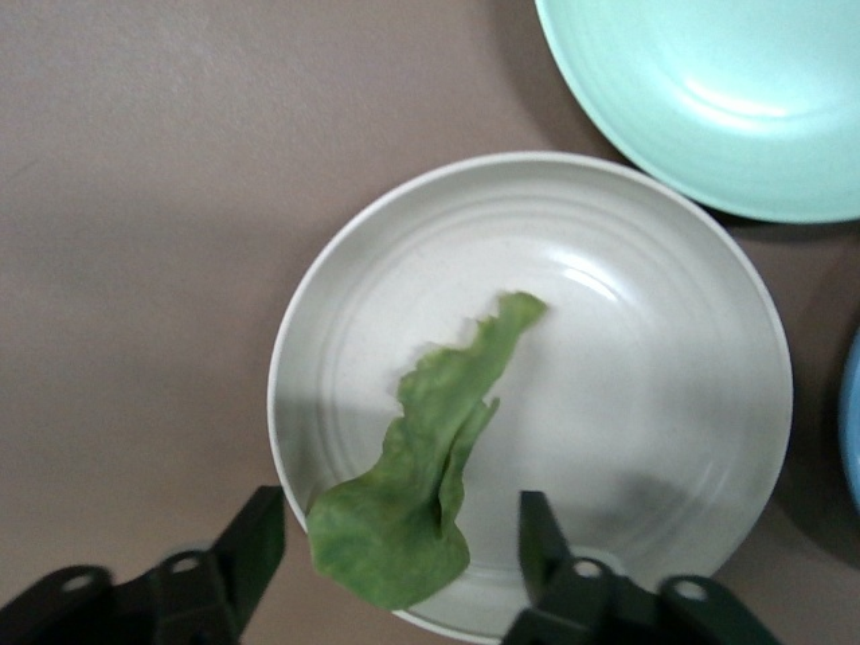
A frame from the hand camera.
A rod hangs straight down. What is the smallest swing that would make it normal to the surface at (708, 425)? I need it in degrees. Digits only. 17
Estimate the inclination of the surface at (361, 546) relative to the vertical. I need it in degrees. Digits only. 75
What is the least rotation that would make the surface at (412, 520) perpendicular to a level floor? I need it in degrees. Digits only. 71
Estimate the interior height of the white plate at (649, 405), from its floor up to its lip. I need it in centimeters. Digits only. 1.9
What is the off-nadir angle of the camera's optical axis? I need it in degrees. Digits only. 11
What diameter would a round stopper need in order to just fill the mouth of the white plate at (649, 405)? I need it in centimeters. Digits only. 18.4
